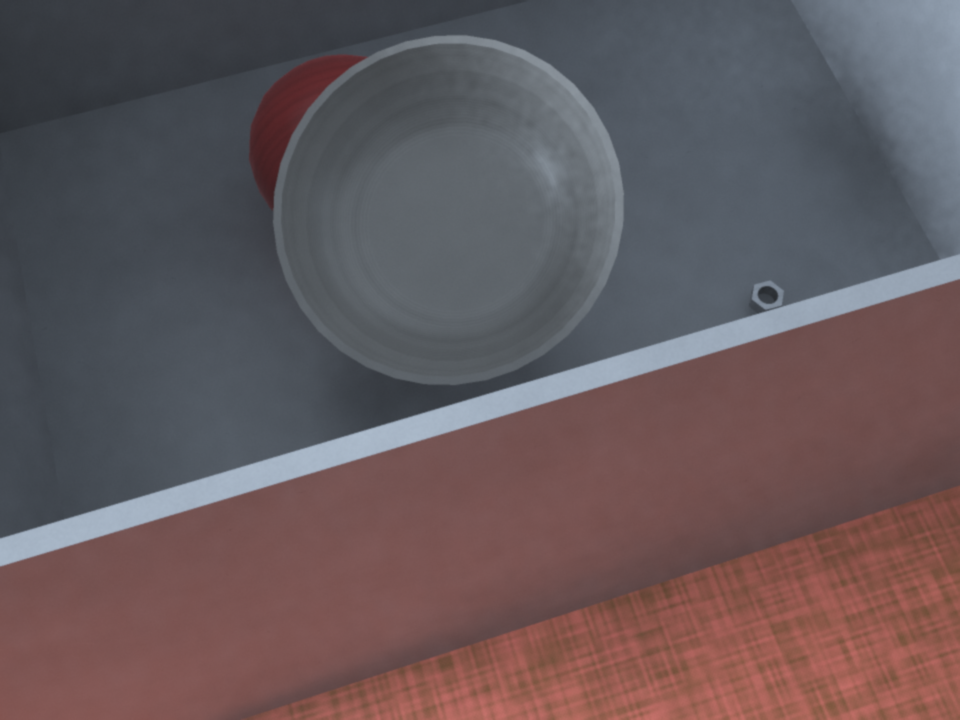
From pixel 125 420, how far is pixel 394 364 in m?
0.13

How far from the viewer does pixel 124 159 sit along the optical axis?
0.53 metres

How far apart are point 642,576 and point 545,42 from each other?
27.3 cm

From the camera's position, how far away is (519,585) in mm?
376

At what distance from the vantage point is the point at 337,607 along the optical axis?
1.081ft

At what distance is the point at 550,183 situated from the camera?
0.44 meters

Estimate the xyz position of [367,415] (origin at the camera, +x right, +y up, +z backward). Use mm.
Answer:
(-47, -23, -474)

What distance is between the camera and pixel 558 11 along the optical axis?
1.861 feet

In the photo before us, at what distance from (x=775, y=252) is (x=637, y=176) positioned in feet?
0.23

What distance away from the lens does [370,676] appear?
0.43 metres

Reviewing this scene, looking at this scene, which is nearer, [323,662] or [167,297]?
[323,662]

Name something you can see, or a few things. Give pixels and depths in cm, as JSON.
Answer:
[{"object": "bowl", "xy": [448, 210], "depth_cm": 44.5}]

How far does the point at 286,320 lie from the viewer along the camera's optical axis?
0.49 metres

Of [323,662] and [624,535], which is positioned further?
[323,662]

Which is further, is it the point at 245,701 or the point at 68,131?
the point at 68,131

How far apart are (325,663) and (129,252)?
0.22 metres

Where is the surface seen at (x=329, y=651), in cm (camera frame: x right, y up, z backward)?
(-4.9, -9.6, -37.4)

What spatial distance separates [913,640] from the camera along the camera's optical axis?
0.44 metres
